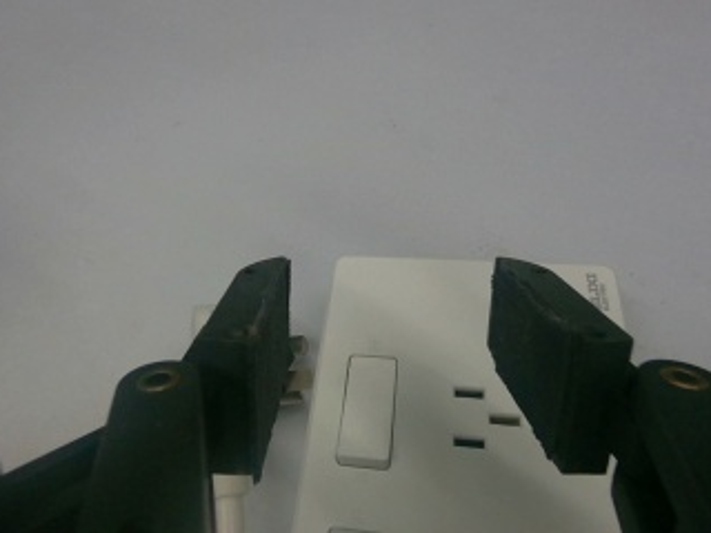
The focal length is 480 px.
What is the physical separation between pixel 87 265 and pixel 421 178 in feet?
0.460

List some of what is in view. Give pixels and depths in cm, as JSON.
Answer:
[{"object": "strip", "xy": [456, 389], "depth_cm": 12.9}, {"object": "rocker switch", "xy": [367, 409], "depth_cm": 12.9}]

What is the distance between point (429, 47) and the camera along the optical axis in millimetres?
239

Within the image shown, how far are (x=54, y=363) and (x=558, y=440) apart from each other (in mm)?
172

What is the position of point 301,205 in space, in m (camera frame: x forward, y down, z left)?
(0.198, -0.025, 0.022)

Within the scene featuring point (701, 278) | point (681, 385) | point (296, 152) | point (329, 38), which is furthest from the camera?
point (329, 38)

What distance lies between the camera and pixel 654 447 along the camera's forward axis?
0.202 ft

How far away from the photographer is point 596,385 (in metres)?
0.072

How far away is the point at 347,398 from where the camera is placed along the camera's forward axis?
0.131m

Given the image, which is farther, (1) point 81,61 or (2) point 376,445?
(1) point 81,61

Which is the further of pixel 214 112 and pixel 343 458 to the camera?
pixel 214 112

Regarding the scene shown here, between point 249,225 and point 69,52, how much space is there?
179 mm

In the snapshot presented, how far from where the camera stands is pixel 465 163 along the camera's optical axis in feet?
0.655

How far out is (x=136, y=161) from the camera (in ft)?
0.727

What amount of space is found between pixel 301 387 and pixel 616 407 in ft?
0.304

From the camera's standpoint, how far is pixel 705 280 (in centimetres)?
16.3

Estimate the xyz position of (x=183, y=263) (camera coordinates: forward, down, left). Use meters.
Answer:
(0.190, -0.001, 0.068)

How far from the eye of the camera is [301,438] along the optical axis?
5.95 inches
